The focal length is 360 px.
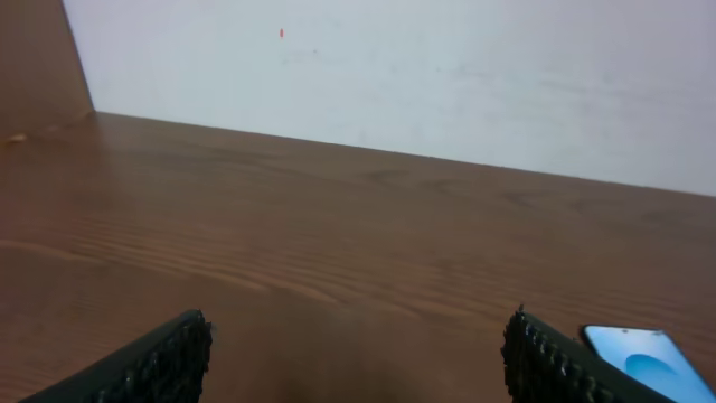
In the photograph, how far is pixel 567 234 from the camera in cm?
44.8

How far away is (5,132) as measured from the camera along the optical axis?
510 mm

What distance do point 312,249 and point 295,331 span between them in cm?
10.4

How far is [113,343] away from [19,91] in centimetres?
48.3

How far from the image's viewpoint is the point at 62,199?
409 millimetres

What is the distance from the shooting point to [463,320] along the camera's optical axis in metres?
0.32

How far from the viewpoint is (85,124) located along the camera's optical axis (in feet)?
1.94

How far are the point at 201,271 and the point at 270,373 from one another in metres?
0.13

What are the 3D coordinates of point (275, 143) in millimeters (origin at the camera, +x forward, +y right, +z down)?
(597, -140, -95)

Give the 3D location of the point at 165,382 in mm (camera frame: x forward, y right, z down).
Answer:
(77, -42, 38)

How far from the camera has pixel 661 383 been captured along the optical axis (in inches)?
10.62

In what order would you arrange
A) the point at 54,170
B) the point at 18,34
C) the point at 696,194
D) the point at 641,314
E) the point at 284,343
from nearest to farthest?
the point at 284,343 → the point at 641,314 → the point at 54,170 → the point at 18,34 → the point at 696,194

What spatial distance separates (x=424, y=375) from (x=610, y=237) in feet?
1.09

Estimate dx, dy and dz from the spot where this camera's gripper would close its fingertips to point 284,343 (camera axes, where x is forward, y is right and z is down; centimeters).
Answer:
(18.3, -5.8, 7.5)

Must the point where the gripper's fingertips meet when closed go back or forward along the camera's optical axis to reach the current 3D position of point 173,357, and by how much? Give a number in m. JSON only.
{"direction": "back", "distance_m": 0.017}

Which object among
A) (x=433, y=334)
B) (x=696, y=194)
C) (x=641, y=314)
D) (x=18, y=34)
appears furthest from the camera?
(x=696, y=194)

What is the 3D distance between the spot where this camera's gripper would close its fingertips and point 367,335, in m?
0.21

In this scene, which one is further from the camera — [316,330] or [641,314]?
[641,314]

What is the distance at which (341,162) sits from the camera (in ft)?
1.83

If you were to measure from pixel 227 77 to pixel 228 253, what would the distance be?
1.144 feet

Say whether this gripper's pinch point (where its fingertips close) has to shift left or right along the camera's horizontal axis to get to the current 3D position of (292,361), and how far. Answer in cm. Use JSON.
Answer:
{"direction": "left", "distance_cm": 4.9}

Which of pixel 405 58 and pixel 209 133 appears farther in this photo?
pixel 209 133

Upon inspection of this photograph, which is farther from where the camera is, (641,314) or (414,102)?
(414,102)

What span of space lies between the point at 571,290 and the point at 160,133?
61.7cm

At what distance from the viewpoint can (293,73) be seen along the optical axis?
1.862 ft

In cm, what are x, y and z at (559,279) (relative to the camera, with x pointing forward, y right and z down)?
(37.3, 20.5, 8.0)

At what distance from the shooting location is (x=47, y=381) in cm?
23.7
